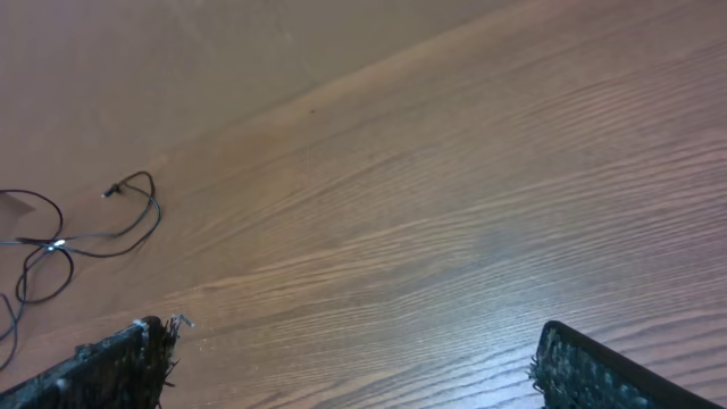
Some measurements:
From the viewpoint of this photo, point [640, 248] is 33.6 centimeters away.
The z-distance from the camera to point [419, 76] is 60.7 centimeters.
Of point [506, 343] and point [31, 117], the one sitting further away is point [31, 117].
The distance between the lens and point [466, 277] is 38.6 centimeters.
Point [466, 277] and point [506, 343] are 7.5 centimeters apart.
Looking through the camera, point [155, 198] is about 73.0 centimeters away.
Taking depth into account, point [554, 358] and point [640, 248] are 32.7 centimeters apart.
From the lens, point [554, 358] is about 8.6 centimeters away.
